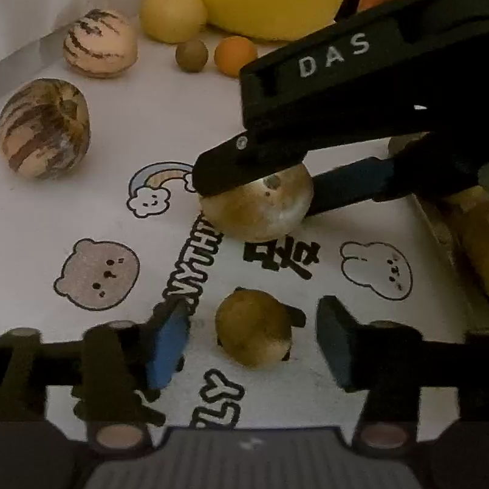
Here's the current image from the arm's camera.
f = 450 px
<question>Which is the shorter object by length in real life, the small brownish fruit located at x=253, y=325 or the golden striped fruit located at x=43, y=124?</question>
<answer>The small brownish fruit.</answer>
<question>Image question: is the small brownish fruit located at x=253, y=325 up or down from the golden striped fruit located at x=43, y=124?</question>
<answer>Down.</answer>
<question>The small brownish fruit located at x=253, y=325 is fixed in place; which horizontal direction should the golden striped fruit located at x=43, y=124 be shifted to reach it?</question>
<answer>Right.</answer>
